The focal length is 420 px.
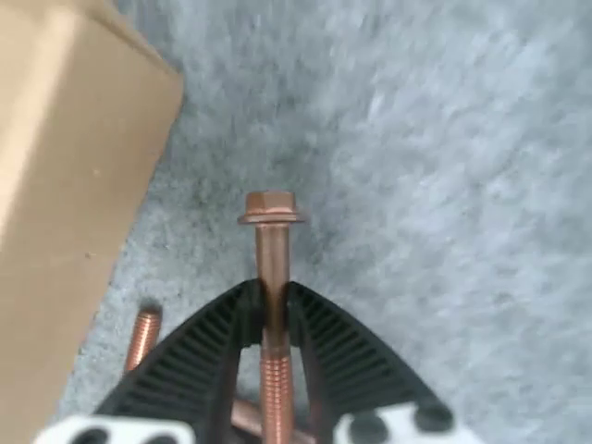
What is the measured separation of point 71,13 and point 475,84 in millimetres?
125

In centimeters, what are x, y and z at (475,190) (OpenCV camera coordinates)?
(6.5, -1.2, 15.0)

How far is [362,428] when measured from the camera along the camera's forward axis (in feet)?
0.240

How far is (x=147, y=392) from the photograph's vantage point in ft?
0.273

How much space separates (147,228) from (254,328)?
0.241 feet

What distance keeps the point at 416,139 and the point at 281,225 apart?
0.065 m

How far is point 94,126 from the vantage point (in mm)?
114

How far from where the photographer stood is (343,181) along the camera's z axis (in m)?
0.155

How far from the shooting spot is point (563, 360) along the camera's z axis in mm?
151

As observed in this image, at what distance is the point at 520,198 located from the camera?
14.8 cm

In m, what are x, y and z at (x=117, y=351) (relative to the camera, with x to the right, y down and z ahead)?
(-0.073, 0.053, 0.173)

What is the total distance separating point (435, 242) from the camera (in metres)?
0.153

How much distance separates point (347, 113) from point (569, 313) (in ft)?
0.351

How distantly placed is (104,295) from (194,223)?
0.154 ft

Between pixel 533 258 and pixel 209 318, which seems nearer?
pixel 209 318

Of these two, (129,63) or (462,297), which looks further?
(462,297)

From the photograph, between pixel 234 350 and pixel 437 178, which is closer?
pixel 234 350

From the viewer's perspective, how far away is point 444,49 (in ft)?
0.481

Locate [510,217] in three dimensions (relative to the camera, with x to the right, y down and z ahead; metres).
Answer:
(0.077, -0.002, 0.149)

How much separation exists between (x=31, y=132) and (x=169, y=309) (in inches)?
3.61

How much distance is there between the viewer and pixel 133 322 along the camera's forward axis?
0.170 m
